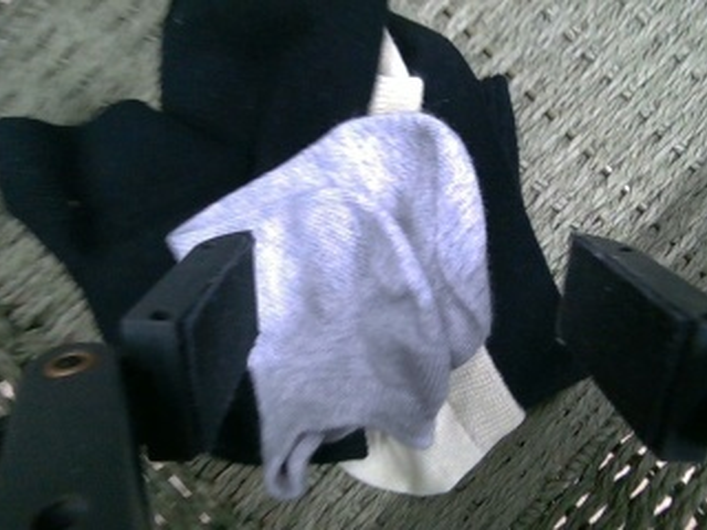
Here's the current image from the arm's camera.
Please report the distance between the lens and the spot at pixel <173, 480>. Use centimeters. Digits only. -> 16.5
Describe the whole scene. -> A small pile of fabric items in light grey, cream and black lies on a woven, greyish surface. The light grey piece rests on top of the others. Dark gripper parts reach in from the left and right sides.
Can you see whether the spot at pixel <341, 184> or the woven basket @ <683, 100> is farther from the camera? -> woven basket @ <683, 100>
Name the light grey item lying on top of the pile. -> A knitted fabric item, likely a sock
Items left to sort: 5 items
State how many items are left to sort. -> There are 5 items left to sort.
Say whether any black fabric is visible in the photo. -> Yes, there is black fabric.
